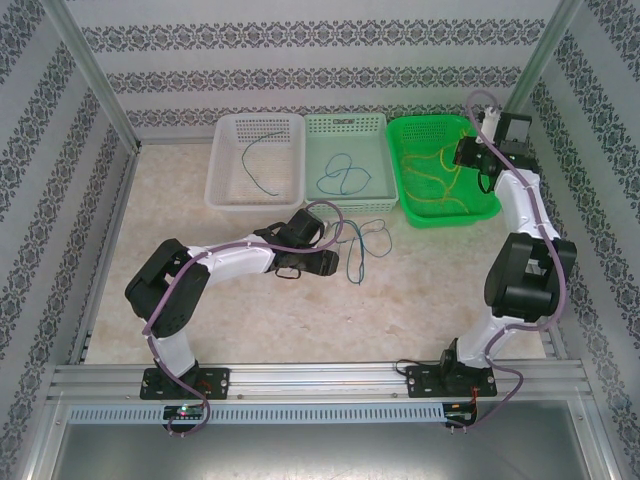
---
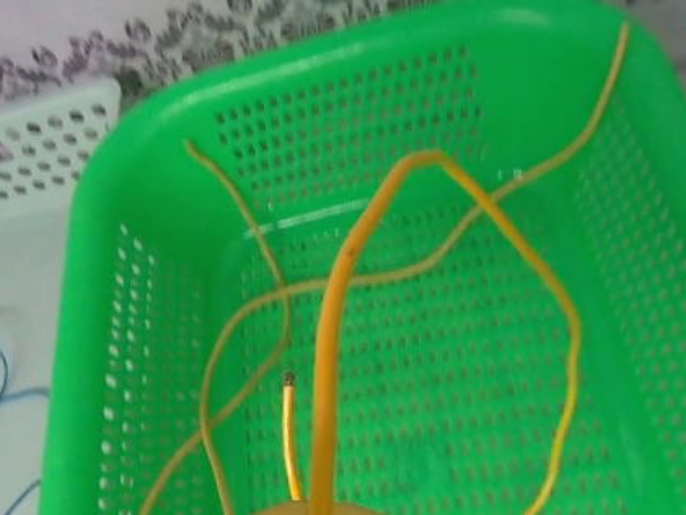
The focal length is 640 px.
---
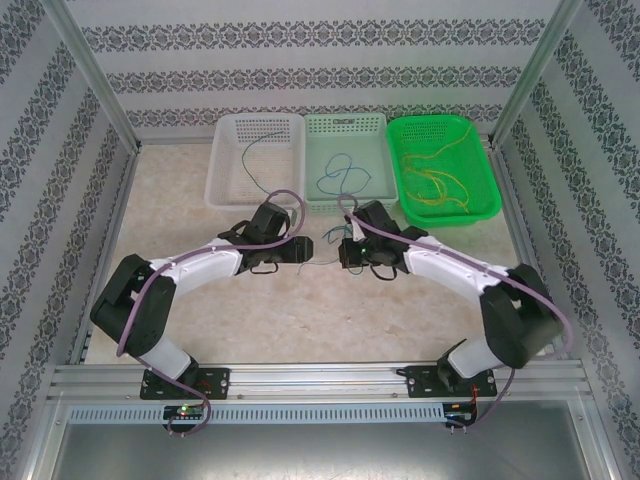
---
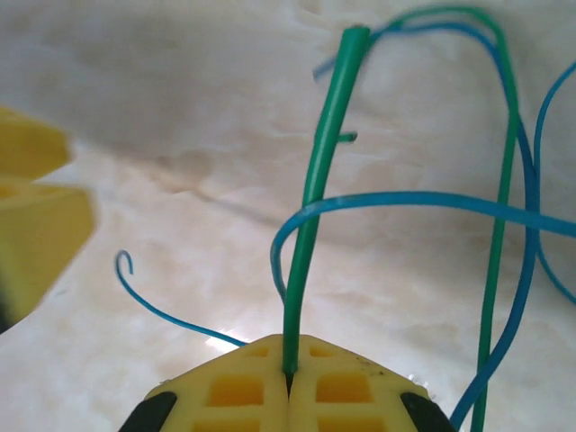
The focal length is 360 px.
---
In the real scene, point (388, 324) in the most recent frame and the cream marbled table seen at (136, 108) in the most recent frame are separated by 18.8 centimetres, point to point.
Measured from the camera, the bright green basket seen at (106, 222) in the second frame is 30.2 centimetres away.
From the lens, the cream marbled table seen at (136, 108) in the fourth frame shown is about 21.5 centimetres away.
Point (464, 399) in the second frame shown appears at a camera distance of 30.3 centimetres.
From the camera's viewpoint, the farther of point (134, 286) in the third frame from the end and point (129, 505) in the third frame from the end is point (134, 286) in the third frame from the end.
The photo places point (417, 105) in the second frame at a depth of 33.0 centimetres.
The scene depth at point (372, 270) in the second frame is 34.8 centimetres.
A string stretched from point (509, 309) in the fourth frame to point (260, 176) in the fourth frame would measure 12.5 centimetres.
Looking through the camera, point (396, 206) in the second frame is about 36.3 centimetres away.
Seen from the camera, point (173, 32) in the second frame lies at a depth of 35.5 centimetres.
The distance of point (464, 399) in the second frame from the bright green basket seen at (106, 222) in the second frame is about 19.0 centimetres.
